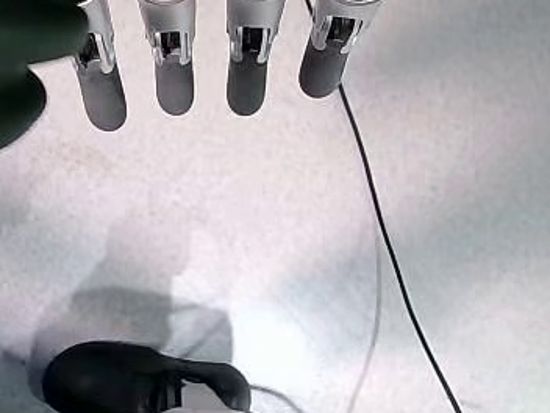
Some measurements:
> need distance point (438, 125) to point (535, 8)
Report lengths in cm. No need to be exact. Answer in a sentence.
They're about 20 cm apart.
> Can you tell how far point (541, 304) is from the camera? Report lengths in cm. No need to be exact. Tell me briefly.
Around 57 cm.
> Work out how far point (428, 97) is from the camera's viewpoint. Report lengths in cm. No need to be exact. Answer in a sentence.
I'd say 59 cm.
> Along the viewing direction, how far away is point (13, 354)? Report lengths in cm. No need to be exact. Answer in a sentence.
It's 45 cm away.
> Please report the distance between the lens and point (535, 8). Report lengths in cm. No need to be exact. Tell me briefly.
Approximately 64 cm.
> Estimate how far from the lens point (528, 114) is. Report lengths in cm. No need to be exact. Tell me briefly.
Roughly 61 cm from the viewpoint.
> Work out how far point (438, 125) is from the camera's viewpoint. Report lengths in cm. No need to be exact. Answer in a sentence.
I'd estimate 59 cm.
